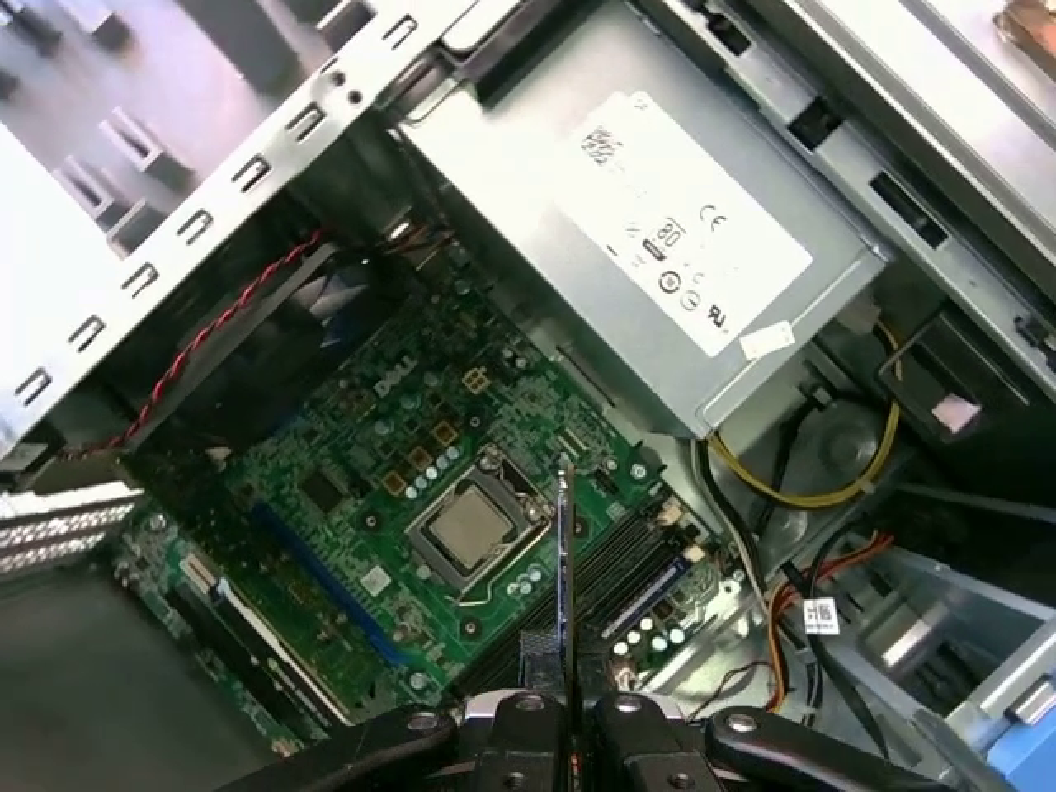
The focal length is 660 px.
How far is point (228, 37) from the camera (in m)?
0.326
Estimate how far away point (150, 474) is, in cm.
28.5
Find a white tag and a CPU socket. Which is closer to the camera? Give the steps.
White tag: pixel (644, 190), depth ≈ 19.6 cm
CPU socket: pixel (489, 512), depth ≈ 33.2 cm
Compare the depths: 19.6 < 33.2
Closer: white tag
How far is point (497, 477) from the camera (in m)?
0.334
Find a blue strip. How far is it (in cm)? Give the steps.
Pixel: (261, 512)
Endpoints: (255, 506), (404, 664)
Span in pixels = √((404 − 255)² + (664 − 506)²) = 217 px
Real span ≈ 11.2 cm
Depth = focal length × real span ÷ span in pixels = 660 × 11.2 ÷ 217 = 34.1 cm
